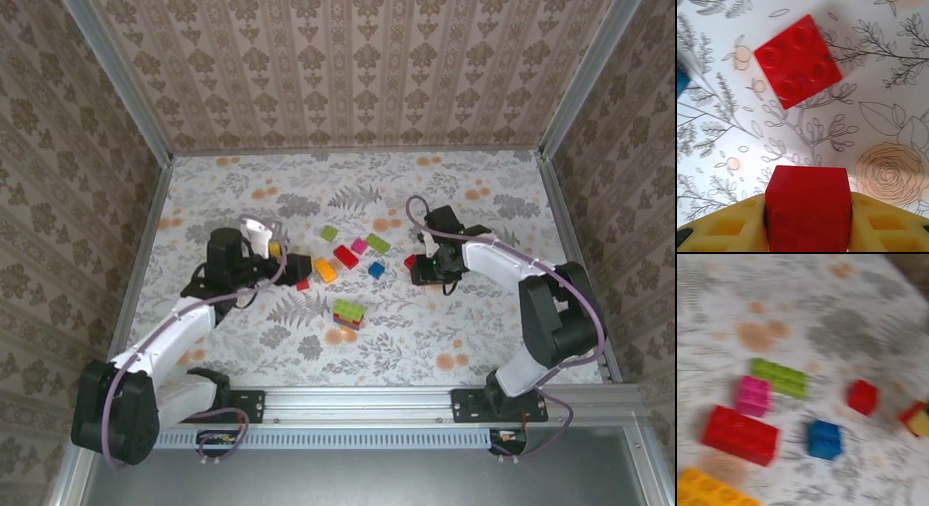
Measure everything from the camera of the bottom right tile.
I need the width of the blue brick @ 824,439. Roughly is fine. 4 cm
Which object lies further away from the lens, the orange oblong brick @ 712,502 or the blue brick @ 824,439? the blue brick
